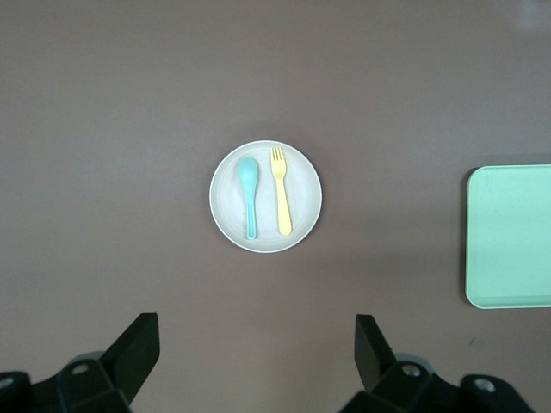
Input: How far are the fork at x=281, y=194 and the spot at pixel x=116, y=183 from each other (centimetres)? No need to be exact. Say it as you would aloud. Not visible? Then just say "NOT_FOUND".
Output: Thirty centimetres.
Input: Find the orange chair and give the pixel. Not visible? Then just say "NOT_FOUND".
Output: NOT_FOUND
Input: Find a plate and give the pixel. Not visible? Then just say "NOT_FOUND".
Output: x=305, y=197
